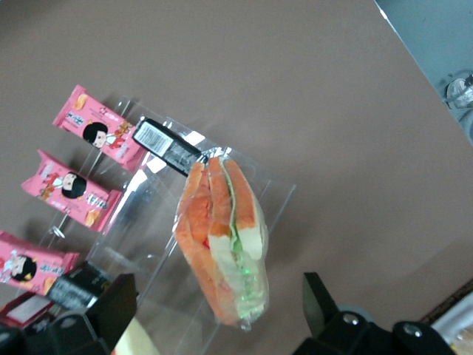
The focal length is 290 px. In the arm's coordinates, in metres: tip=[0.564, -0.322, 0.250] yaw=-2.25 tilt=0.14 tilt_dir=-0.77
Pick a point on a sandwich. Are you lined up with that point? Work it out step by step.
Sandwich: pixel (221, 236)
Spot straight below the gripper: (224, 262)
Gap right in the picture ~ 0.000 m
Gap up in the picture ~ 0.021 m
Picture right, in the arm's axes = (cos(yaw), sin(yaw)) = (cos(-2.25), sin(-2.25)) = (-0.628, -0.778)
Picture up, in the arm's axes = (-sin(yaw), cos(yaw)) = (0.778, -0.628)
Move = gap right * picture right + gap up * picture up = 0.000 * (-0.628, -0.778) + 0.021 * (0.778, -0.628) = (0.016, -0.013) m
Goal = tip + move = (0.564, -0.322) + (0.016, -0.013) = (0.580, -0.335) m
Length of the move = sqrt(0.016**2 + (-0.013)**2) = 0.021 m
Lined up (within 0.02 m)? 0.021 >= 0.02, so no
